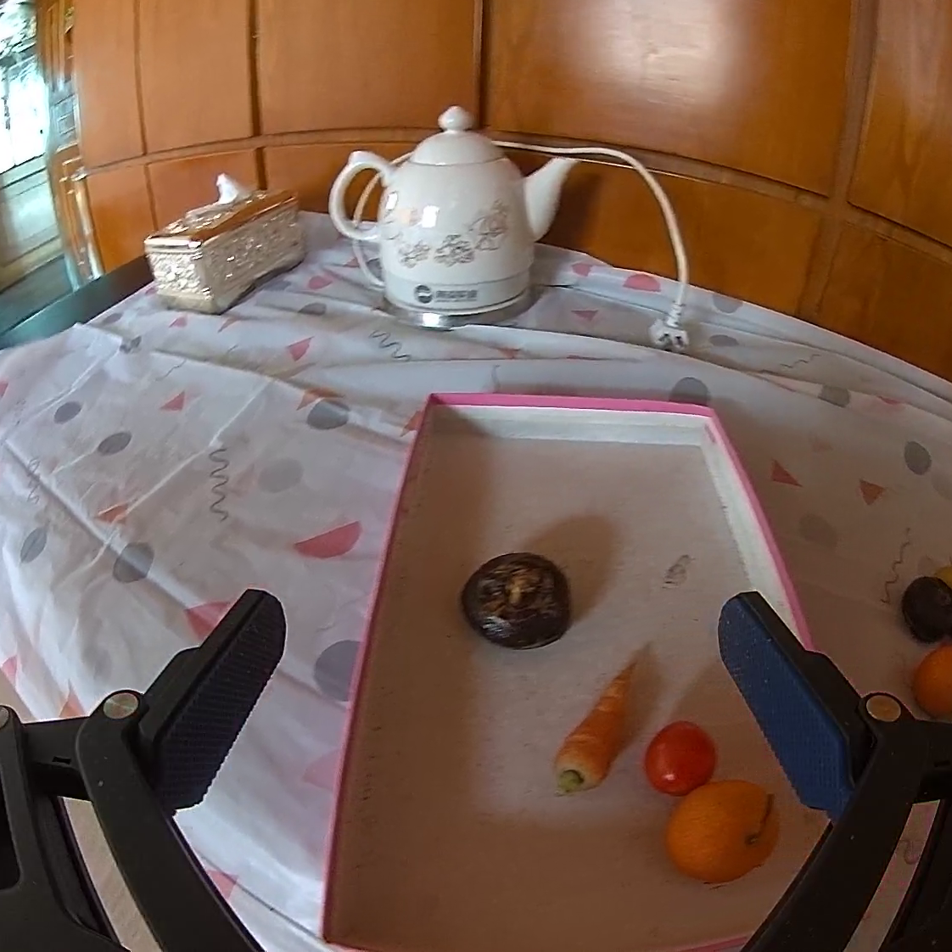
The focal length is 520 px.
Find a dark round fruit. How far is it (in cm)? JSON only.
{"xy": [516, 601], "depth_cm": 21.1}
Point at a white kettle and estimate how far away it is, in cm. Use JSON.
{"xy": [460, 218], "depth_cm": 40.8}
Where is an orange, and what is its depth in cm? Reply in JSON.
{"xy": [724, 827], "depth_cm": 12.4}
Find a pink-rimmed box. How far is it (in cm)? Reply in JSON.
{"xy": [455, 838], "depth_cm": 15.1}
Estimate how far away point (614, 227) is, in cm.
51.0
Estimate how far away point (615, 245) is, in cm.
52.1
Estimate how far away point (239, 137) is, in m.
0.63
